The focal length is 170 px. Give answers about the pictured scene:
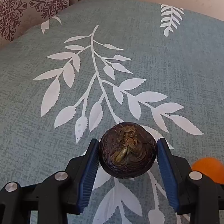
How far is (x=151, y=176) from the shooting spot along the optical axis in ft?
0.47

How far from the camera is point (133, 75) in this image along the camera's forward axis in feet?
0.74

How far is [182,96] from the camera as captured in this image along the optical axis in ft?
0.68

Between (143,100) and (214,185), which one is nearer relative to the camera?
(214,185)

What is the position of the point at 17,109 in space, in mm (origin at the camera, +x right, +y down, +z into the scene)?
(-104, -1, 171)

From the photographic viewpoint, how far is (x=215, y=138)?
0.555 ft

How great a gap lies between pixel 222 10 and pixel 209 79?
3.106ft

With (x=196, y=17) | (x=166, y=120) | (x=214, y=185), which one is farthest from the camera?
(x=196, y=17)

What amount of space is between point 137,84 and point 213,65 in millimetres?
158

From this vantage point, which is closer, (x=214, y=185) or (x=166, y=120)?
(x=214, y=185)

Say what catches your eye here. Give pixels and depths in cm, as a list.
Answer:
- table (3, 116): 16.2 cm
- dark fruit (126, 150): 10.1 cm

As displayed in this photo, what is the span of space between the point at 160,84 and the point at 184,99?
0.04 metres

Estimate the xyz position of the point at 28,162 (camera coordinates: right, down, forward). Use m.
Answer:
(-0.077, 0.047, 0.141)

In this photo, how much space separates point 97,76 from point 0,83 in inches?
5.14

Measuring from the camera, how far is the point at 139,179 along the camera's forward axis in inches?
5.56

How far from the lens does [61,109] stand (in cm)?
18.3

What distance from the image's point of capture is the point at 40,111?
0.18 meters

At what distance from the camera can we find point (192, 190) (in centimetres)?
6.6
